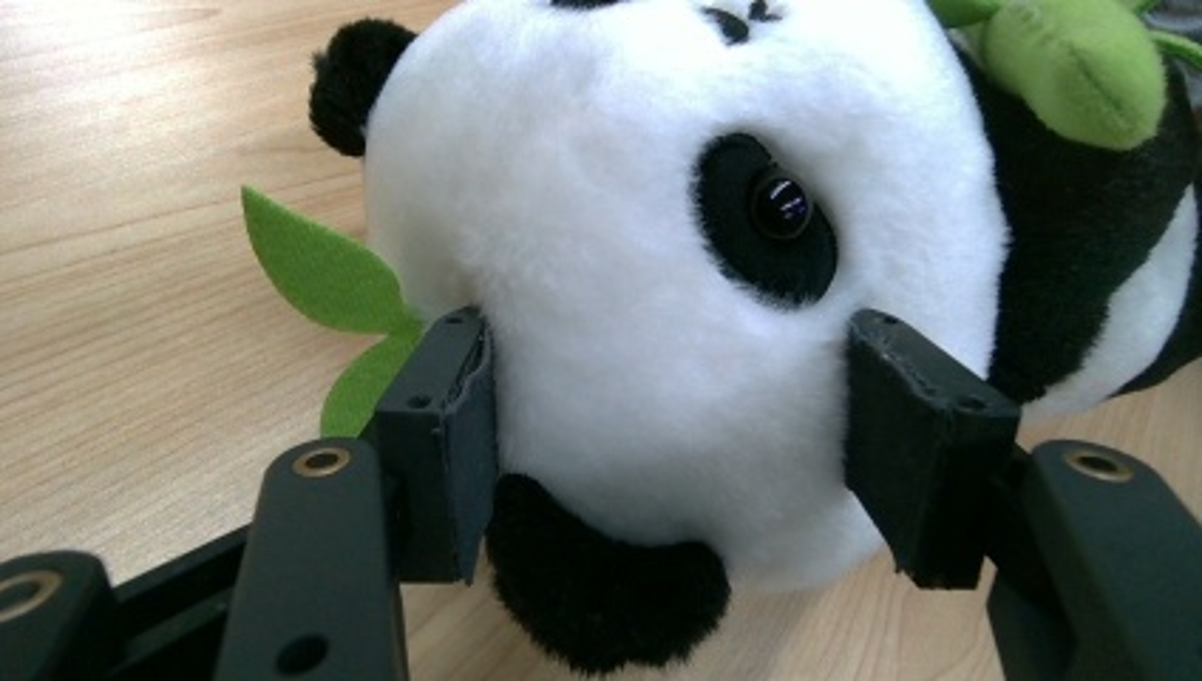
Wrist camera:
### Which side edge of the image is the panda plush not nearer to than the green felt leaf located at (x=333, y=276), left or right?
Left.

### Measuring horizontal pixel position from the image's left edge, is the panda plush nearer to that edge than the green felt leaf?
No.

